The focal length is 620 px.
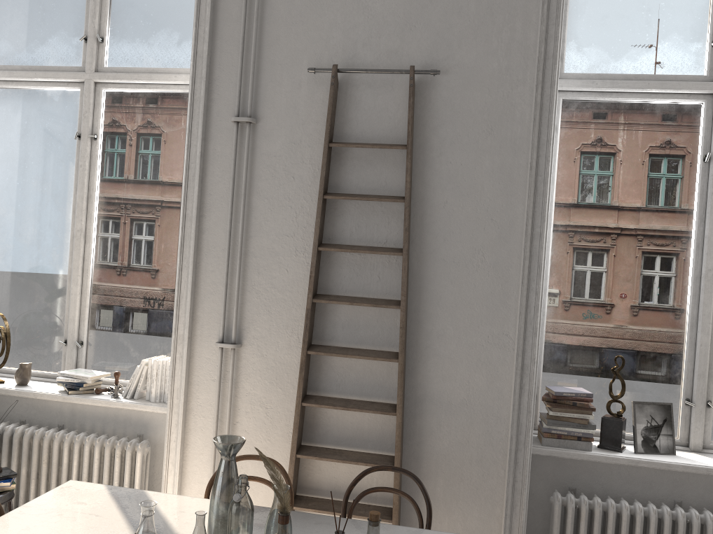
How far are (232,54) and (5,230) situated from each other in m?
2.00

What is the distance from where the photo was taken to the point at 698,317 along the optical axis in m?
3.29

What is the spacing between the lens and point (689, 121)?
3.34 m

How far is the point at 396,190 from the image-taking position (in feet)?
10.1

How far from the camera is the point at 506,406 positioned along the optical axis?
118 inches

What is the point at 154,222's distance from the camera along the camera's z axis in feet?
12.6

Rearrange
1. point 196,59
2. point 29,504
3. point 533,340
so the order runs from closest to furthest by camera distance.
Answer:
point 29,504 < point 533,340 < point 196,59

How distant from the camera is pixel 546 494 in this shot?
3212 millimetres

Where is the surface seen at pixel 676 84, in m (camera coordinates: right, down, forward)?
(1.70, -0.97, 3.31)

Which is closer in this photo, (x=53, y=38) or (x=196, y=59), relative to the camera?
(x=196, y=59)

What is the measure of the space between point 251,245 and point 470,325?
3.87 feet

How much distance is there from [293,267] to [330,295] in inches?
9.9

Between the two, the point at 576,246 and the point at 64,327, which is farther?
the point at 64,327

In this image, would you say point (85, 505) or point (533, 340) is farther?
point (533, 340)

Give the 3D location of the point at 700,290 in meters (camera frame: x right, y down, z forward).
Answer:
(1.82, 0.13, 3.29)

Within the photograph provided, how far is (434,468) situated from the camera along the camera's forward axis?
9.96 ft

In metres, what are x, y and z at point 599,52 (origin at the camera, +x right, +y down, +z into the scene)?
(1.34, -1.18, 3.42)

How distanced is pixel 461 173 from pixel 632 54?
127 cm

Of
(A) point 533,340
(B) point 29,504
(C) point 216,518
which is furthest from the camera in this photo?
(A) point 533,340

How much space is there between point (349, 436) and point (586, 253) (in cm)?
163

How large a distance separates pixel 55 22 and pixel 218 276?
2143mm

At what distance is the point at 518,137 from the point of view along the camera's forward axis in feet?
9.81

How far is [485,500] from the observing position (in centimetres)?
299
